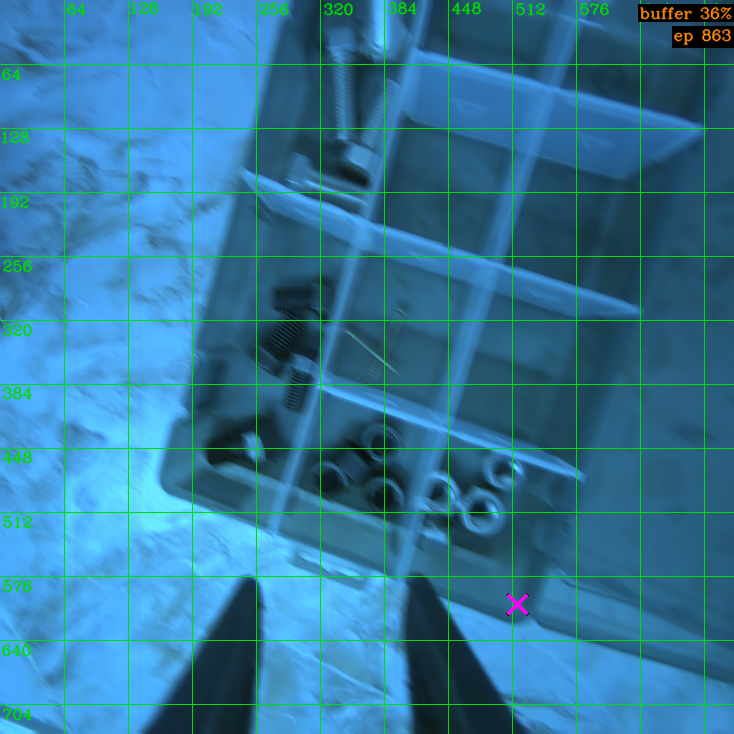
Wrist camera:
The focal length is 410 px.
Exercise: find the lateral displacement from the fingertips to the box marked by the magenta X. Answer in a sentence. It comes to 0.09 m to the right.
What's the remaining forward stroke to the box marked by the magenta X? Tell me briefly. 0.07 m in the pointing direction.
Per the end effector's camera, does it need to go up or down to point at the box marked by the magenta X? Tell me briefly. Should be down.
